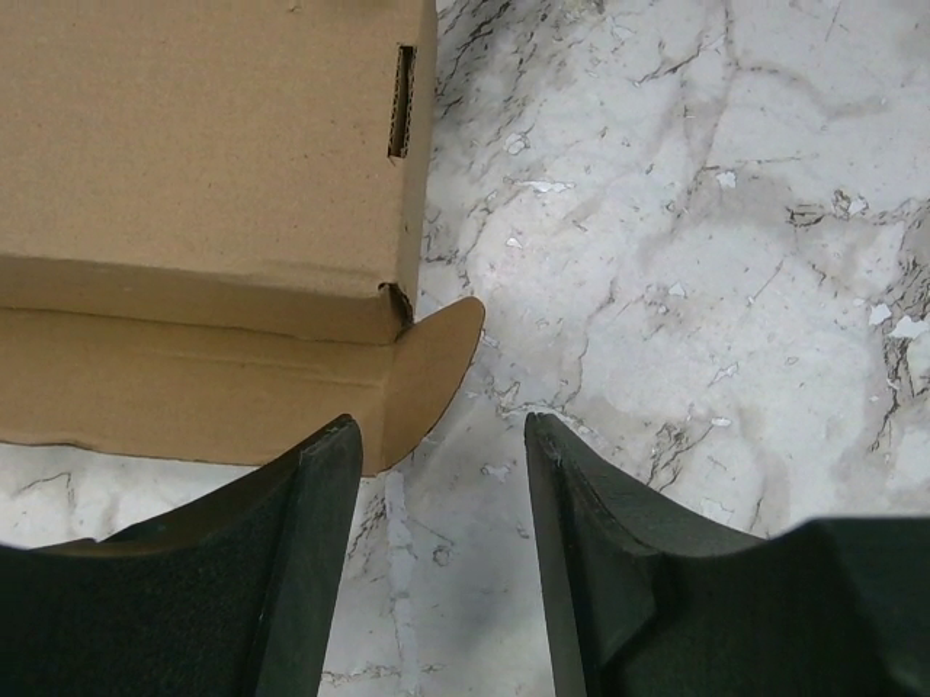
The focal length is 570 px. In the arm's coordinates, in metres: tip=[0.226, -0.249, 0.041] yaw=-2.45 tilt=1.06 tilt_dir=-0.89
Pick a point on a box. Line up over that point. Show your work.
Box: at (214, 163)
Going straight down, the gripper lands at: (442, 426)
Gap right in the image ≈ -0.052 m
Gap up in the image ≈ 0.059 m
Image right, in the arm's axes = (cos(yaw), sin(yaw)) = (cos(-2.45), sin(-2.45)) = (-0.770, -0.638)
Image up, in the arm's axes = (-sin(yaw), cos(yaw)) = (0.638, -0.770)
Move = gap right * image right + gap up * image up = -0.052 * (-0.770, -0.638) + 0.059 * (0.638, -0.770) = (0.078, -0.012) m
Goal = tip + move = (0.226, -0.249) + (0.078, -0.012) = (0.304, -0.261) m
Length of the move = sqrt(0.078^2 + (-0.012)^2) = 0.079 m
Lined up before moving (within 0.02 m)? 0.079 >= 0.02, so no
